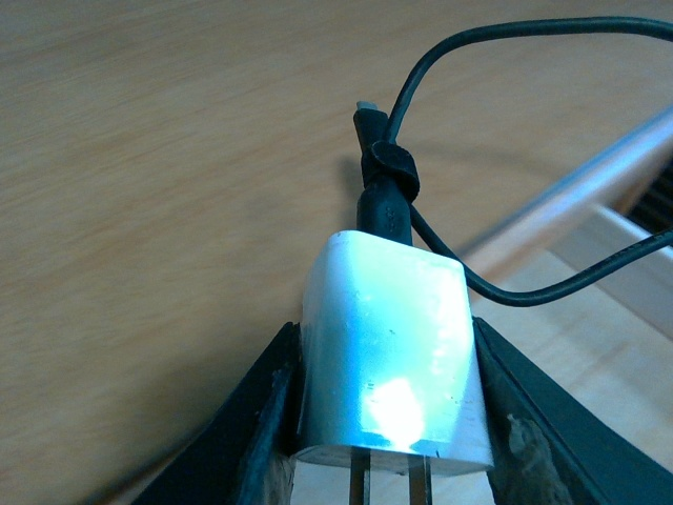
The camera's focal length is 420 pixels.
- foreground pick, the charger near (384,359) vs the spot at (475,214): The charger near (384,359)
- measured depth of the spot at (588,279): 13.4 centimetres
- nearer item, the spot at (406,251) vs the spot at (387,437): The spot at (387,437)
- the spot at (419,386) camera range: 7.7 centimetres
